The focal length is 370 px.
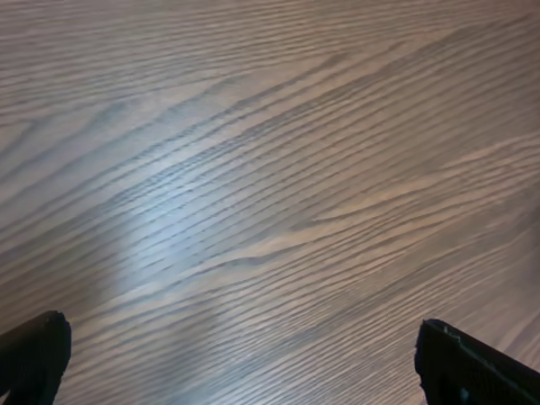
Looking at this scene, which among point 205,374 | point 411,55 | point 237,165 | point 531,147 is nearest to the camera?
point 205,374

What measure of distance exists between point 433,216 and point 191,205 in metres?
0.214

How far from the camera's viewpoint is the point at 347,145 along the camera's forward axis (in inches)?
11.90

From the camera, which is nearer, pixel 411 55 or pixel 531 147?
pixel 411 55

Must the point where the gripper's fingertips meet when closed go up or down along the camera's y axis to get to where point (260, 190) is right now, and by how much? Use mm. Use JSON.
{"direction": "up", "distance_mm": 43}

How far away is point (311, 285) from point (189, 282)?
0.091 metres

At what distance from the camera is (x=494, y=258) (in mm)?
353

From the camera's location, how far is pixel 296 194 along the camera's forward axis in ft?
0.913

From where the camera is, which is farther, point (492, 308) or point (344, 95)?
point (492, 308)

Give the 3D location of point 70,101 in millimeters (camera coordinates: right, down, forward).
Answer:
(-126, -64, 222)

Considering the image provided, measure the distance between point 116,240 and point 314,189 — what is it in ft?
0.485

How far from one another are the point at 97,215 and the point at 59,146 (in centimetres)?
4.8

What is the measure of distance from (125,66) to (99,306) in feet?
0.513

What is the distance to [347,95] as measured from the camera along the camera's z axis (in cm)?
30.9

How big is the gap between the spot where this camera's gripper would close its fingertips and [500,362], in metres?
0.056

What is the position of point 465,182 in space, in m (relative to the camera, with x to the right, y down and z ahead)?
(0.180, -0.018, 0.350)

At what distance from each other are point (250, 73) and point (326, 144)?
0.266 feet

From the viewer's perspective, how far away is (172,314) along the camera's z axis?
9.11 inches

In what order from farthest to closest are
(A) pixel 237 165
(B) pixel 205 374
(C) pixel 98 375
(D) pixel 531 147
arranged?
(D) pixel 531 147
(A) pixel 237 165
(B) pixel 205 374
(C) pixel 98 375

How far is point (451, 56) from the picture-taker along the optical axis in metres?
0.364

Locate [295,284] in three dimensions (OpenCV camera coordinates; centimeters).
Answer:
(1.8, 6.0, 26.9)

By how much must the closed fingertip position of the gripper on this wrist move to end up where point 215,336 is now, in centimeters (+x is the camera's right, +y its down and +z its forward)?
(-2.9, 5.5, 14.6)

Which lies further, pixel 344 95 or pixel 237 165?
pixel 344 95

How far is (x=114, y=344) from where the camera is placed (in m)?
0.215

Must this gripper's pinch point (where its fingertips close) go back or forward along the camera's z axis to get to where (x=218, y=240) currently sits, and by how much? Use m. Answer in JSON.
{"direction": "forward", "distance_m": 0.155}

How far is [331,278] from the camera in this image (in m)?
0.281

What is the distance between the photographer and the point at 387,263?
0.304 meters
